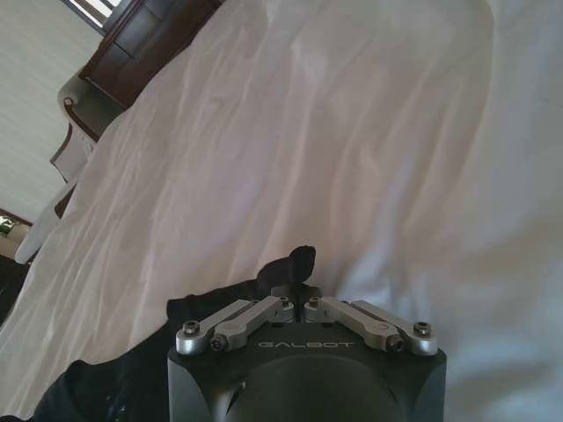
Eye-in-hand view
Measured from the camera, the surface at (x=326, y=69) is 377 millimetres away.
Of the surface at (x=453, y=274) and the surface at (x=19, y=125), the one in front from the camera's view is the surface at (x=453, y=274).
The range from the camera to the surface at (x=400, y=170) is 227 millimetres.
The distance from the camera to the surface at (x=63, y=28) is 2814 millimetres.
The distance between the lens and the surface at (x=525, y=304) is 143 millimetres.
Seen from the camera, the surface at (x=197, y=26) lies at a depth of 2501 millimetres.
